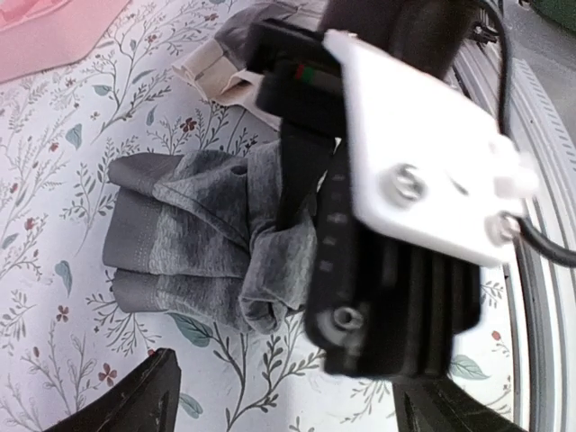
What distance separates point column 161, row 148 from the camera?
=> About 0.222 metres
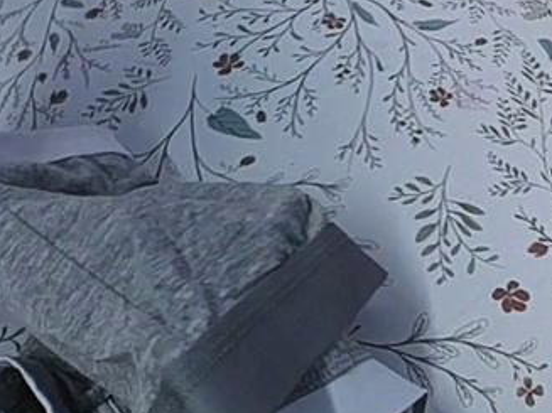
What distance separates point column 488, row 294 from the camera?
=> About 0.245 metres
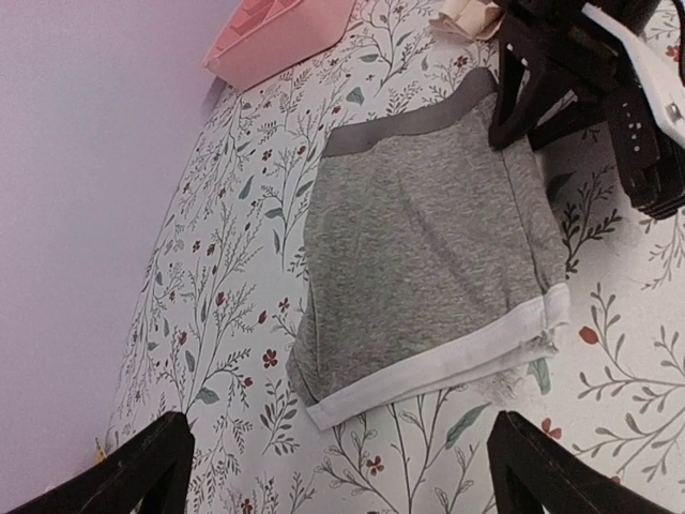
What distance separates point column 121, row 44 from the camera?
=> About 0.456 metres
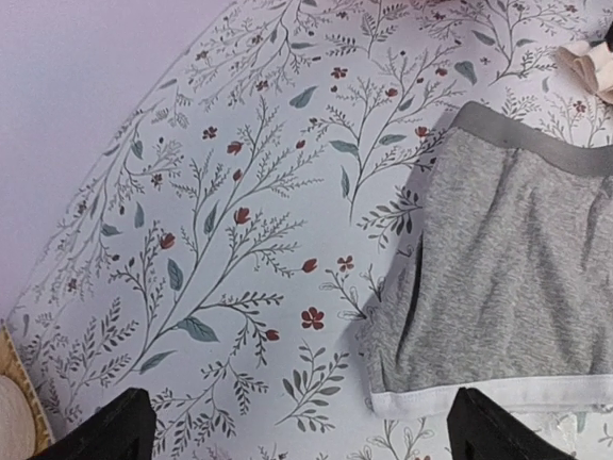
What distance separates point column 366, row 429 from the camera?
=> About 0.207 metres
